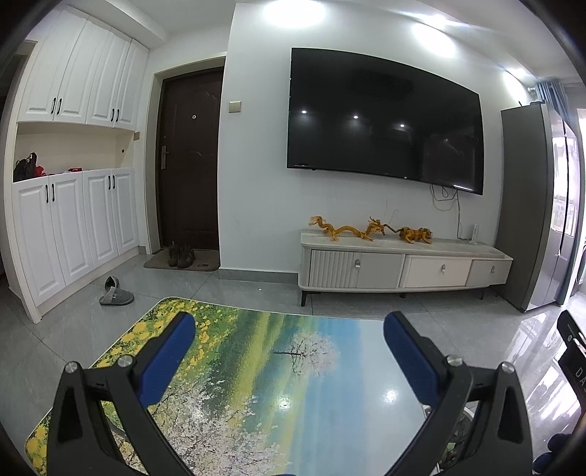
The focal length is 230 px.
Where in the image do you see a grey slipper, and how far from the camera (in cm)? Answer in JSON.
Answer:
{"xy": [117, 297], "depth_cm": 114.7}

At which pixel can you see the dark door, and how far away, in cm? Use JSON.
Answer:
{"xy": [190, 157], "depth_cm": 199.3}

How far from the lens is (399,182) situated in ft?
4.492

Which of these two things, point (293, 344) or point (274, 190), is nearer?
point (293, 344)

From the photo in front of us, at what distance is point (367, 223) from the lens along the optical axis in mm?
1469

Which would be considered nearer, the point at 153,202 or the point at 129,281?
the point at 129,281

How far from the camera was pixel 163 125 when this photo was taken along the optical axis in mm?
1895

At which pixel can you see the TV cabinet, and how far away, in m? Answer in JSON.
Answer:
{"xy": [403, 264], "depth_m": 1.244}

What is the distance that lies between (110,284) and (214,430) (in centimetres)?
165.8

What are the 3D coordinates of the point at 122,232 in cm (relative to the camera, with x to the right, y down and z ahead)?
(-164.6, -14.1, 177.0)

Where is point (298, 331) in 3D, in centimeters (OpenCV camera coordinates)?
(1.8, 17.4, 44.3)

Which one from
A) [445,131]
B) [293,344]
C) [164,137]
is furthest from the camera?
[164,137]

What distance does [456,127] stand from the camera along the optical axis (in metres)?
1.142

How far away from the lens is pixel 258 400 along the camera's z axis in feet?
0.908

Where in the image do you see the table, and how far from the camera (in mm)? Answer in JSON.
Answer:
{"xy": [256, 366], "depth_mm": 345}

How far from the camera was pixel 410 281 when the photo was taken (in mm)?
1281

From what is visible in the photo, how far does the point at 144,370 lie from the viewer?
60 millimetres

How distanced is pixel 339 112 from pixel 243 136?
64.3 cm

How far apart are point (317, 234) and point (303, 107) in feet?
2.670

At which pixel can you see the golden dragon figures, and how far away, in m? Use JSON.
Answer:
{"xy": [344, 231], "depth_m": 1.449}

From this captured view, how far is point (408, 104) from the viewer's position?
113.8cm

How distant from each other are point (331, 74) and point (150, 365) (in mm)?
1591
